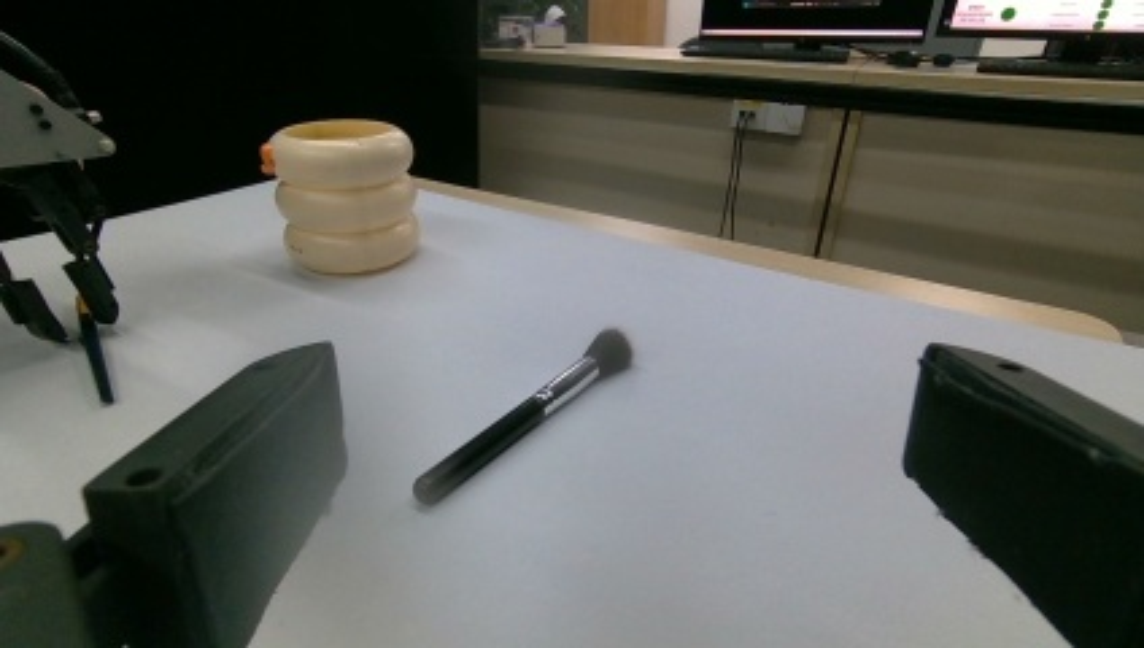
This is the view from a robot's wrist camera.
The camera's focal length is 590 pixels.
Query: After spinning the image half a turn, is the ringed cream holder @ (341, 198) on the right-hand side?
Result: Yes
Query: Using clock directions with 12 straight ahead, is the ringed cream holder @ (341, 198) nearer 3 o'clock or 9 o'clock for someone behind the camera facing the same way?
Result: 9 o'clock
